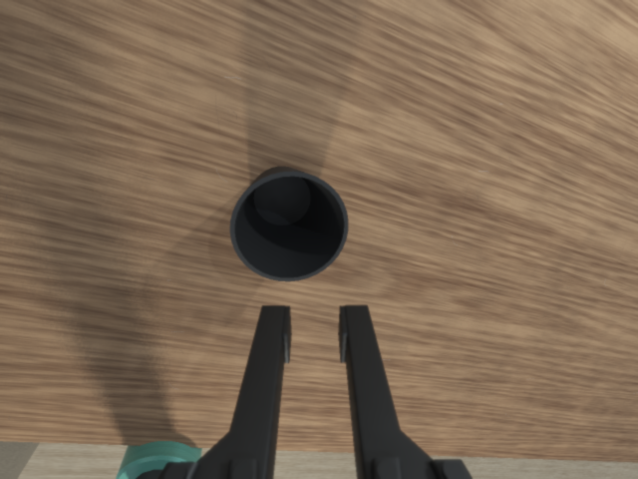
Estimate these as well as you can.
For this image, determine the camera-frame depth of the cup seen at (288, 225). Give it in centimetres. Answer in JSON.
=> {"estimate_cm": 28.2}
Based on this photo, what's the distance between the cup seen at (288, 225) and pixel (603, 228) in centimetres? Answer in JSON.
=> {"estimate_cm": 36.0}
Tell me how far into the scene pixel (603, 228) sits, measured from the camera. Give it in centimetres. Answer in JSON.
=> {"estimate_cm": 35.9}
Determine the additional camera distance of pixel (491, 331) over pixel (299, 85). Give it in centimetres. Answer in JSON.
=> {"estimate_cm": 15.4}
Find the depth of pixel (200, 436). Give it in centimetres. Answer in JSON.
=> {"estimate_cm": 37.8}
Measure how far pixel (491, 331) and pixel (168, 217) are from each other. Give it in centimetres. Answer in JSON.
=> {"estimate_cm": 39.1}
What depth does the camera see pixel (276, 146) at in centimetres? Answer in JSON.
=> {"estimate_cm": 25.8}
